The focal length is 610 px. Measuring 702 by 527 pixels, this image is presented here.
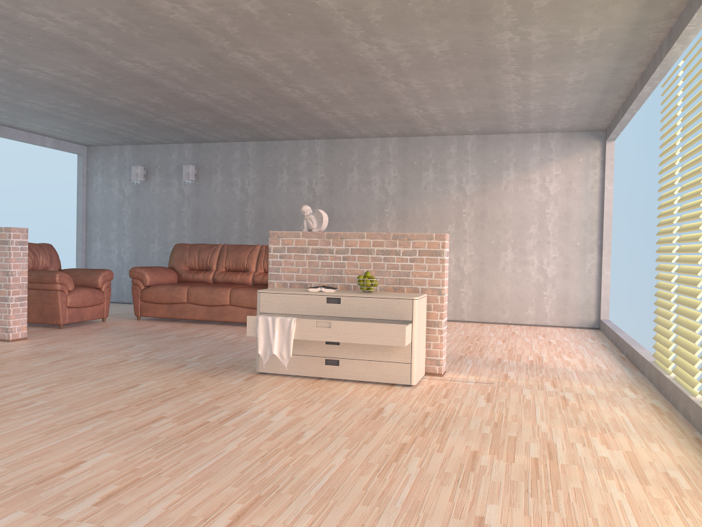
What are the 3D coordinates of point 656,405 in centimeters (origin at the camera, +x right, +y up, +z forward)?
(190, -88, 378)

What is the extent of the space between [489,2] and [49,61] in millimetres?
3727

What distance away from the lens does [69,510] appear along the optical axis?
2094mm

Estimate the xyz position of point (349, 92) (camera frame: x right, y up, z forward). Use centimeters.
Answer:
(-1, 168, 601)

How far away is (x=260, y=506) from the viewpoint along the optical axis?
7.10 ft

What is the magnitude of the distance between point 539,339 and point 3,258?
5417 mm

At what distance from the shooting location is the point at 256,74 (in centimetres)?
544

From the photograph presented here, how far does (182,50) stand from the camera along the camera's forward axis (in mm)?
4822

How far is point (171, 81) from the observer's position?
5.73 meters

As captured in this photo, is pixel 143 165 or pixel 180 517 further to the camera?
pixel 143 165

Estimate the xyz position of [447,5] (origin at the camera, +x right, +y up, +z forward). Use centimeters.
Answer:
(61, 162, 383)

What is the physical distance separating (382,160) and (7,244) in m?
4.68

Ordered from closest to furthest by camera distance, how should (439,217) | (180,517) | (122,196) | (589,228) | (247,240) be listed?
(180,517) < (589,228) < (439,217) < (247,240) < (122,196)

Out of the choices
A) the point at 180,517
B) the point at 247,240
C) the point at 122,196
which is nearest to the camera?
the point at 180,517

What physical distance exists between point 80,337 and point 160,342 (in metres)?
0.86

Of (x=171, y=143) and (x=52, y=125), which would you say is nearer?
(x=52, y=125)

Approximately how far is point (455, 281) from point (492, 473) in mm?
5647

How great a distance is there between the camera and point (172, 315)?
7.30 metres

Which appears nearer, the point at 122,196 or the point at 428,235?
the point at 428,235

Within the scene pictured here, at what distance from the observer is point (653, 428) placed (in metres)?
3.26

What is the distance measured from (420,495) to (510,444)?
0.80 metres

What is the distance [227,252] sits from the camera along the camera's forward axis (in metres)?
7.92

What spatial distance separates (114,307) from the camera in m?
8.88
